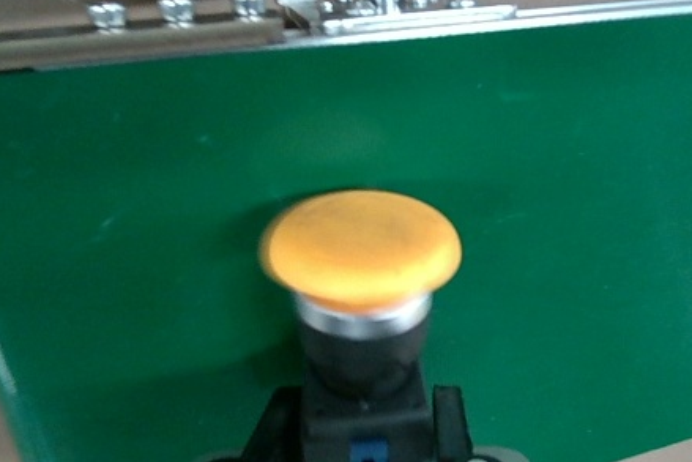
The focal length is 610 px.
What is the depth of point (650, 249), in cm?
17.9
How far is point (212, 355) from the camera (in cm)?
15.1
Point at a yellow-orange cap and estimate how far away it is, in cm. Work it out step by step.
Location: (358, 251)
Opposite edges: (269, 272), (452, 226)
Apparent size = √((452 - 269)² + (272 - 226)²) = 189 px
Real size ≈ 3.8 cm
Depth = focal length × real size / apparent size = 610 × 3.8 / 189 = 12.3 cm
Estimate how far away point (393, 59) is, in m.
0.14
